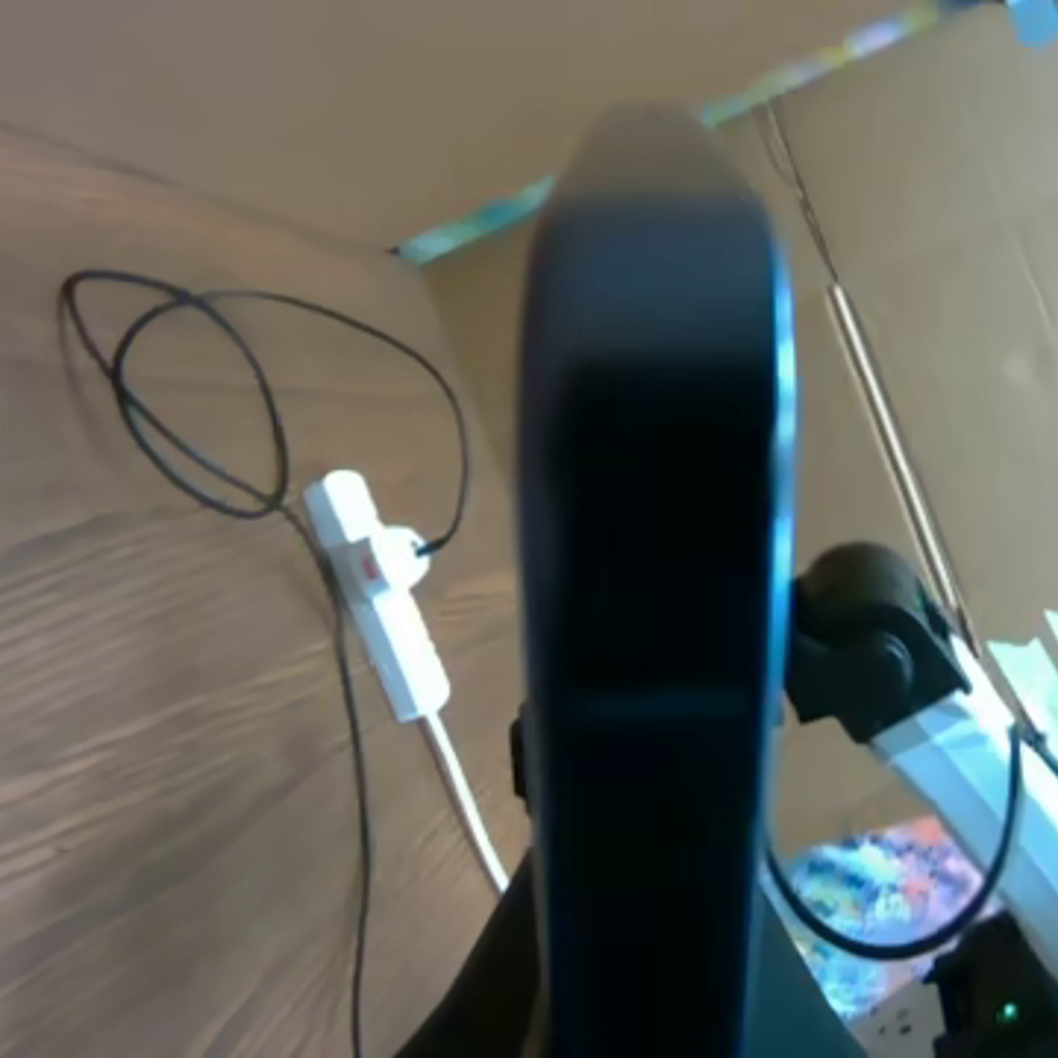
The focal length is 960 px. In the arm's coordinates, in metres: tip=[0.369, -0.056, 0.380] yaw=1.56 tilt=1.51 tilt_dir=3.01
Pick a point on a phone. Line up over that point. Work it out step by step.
Phone: at (656, 559)
Spot straight below the gripper: left of the picture
Offset right in the picture: about -0.047 m (measured parallel to the ground, though from here the point appears right of the landing spot)
Offset up in the picture: about -0.021 m
Picture right, in the arm's axes = (cos(yaw), sin(yaw)) = (cos(1.56), sin(1.56)) = (0.011, 1.000)
Picture up, in the arm's axes = (-sin(yaw), cos(yaw)) = (-1.000, 0.011)
Move = offset right * picture right + offset up * picture up = -0.047 * (0.011, 1.000) + (-0.021) * (-1.000, 0.011) = (0.020, -0.047) m
Target = tip + move = (0.369, -0.056) + (0.020, -0.047) = (0.389, -0.103) m
Length of the move = sqrt(0.020^2 + (-0.047)^2) = 0.051 m
Lined up before moving (within 0.02 m)? 0.051 >= 0.02, so no
